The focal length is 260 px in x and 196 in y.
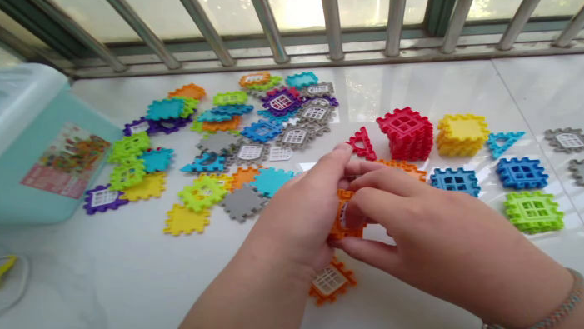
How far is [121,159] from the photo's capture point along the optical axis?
432 mm

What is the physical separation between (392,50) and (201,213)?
45.7cm

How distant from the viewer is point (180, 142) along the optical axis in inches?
17.63

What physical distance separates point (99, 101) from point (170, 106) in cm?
22.5

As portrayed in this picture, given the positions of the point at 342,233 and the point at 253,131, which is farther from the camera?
the point at 253,131

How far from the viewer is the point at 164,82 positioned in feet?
1.874

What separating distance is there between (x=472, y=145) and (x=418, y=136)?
0.085 m

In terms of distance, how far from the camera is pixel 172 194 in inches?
15.05

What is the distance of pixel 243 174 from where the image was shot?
0.370 m

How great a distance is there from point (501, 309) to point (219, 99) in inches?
19.34

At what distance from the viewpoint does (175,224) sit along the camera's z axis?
348 millimetres

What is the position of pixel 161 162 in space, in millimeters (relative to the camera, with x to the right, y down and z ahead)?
(-170, 0, 408)

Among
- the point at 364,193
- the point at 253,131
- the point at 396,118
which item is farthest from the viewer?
the point at 253,131

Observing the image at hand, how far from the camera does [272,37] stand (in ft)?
1.545

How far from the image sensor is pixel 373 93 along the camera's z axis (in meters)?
7.665

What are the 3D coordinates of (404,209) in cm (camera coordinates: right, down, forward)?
(6.9, 3.6, 14.4)

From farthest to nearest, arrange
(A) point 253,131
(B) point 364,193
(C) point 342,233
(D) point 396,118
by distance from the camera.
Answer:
(A) point 253,131 → (D) point 396,118 → (C) point 342,233 → (B) point 364,193

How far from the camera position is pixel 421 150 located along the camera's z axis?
304 mm

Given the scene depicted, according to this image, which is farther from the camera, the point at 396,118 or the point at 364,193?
the point at 396,118

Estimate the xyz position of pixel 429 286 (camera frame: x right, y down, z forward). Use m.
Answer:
(0.084, 0.100, 0.136)

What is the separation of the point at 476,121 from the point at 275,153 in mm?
275

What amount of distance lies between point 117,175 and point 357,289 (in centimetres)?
37.3
